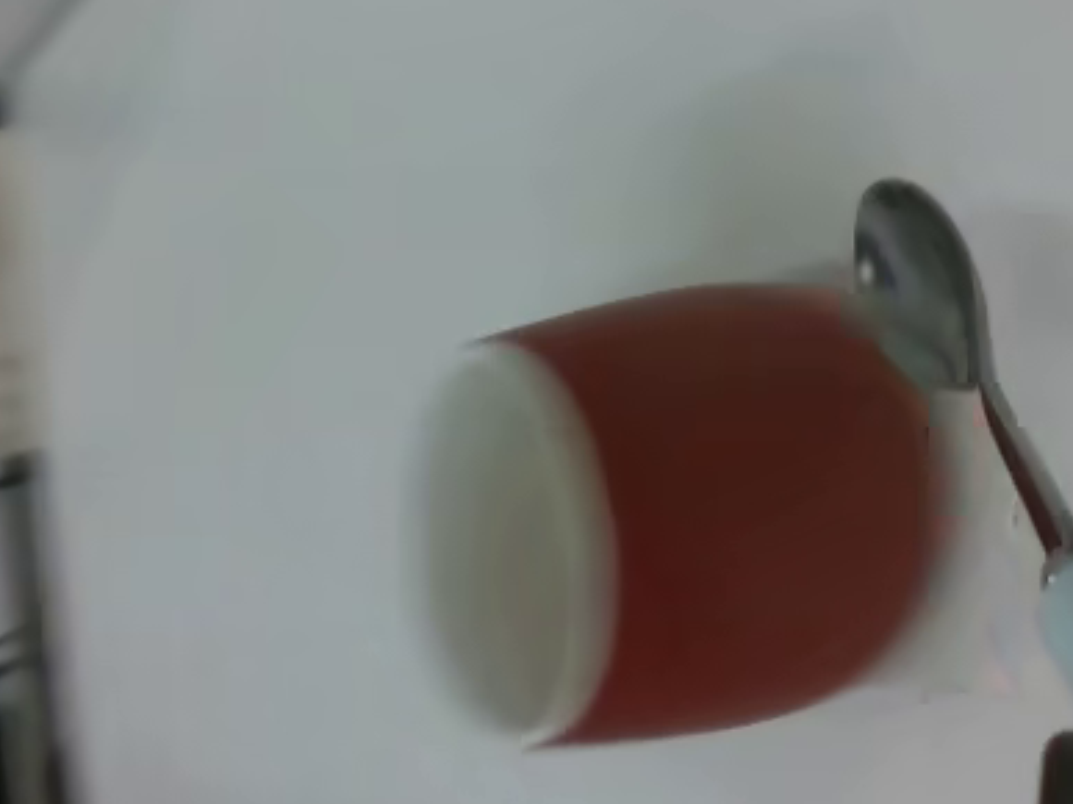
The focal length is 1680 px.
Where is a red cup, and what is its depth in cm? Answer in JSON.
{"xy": [675, 492], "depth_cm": 30.8}
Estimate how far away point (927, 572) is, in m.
0.350
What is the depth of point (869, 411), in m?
0.336
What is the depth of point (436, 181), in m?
0.514
